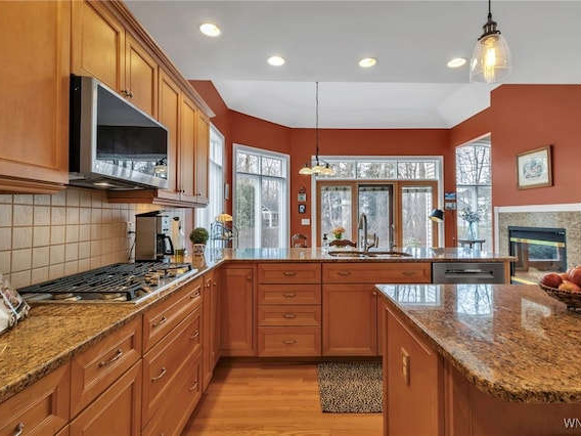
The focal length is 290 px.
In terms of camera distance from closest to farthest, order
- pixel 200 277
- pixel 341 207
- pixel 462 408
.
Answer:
1. pixel 462 408
2. pixel 200 277
3. pixel 341 207

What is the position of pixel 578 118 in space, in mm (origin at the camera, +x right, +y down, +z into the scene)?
(3427, -1186, 3411)

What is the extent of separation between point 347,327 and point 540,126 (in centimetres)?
400

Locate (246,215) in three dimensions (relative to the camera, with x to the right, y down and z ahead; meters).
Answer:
(-0.80, -0.05, 5.37)

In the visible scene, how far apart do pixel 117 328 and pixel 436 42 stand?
2.79 metres

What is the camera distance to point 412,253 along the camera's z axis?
115 inches

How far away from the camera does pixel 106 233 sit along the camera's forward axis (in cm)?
203

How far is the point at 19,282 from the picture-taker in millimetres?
1370

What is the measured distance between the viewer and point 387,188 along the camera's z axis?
636 cm

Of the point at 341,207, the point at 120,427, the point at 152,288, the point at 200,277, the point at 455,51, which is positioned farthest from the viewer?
the point at 341,207

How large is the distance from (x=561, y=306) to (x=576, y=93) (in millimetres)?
3740

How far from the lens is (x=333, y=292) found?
2521mm

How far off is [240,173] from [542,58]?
4.19m

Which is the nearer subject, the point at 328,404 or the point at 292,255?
the point at 328,404

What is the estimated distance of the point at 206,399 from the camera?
211 centimetres

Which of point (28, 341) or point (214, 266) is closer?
point (28, 341)

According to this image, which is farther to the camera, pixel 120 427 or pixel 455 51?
pixel 455 51

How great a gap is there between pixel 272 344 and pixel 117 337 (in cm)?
170

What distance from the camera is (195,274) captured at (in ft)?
6.05

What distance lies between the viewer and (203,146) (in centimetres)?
292

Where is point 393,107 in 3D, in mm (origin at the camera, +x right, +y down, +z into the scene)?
(2076, -2214, 5871)

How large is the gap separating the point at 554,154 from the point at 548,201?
618 mm

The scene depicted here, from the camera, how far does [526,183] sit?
4.23 m
